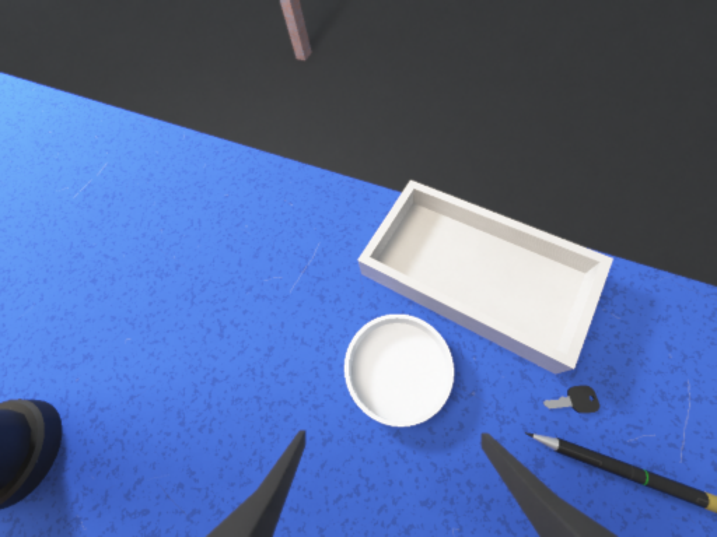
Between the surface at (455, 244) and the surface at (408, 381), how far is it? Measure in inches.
5.7 inches
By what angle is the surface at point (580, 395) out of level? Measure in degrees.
1 degree
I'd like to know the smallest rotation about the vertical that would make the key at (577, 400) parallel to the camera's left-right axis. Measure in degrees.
6 degrees
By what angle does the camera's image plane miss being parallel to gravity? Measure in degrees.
64 degrees
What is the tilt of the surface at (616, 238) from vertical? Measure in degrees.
90 degrees
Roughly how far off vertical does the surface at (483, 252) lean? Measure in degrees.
90 degrees
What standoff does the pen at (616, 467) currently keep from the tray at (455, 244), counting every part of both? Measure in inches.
1.9 inches
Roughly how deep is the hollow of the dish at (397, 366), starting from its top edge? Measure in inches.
0.7 inches
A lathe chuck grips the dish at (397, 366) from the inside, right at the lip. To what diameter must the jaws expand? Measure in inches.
3.4 inches
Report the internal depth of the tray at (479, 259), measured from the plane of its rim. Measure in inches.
1.0 inches
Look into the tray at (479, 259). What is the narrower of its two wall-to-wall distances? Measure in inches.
3.6 inches
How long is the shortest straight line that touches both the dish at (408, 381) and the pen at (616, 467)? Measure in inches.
2.5 inches
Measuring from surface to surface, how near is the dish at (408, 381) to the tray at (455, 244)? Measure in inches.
0.8 inches
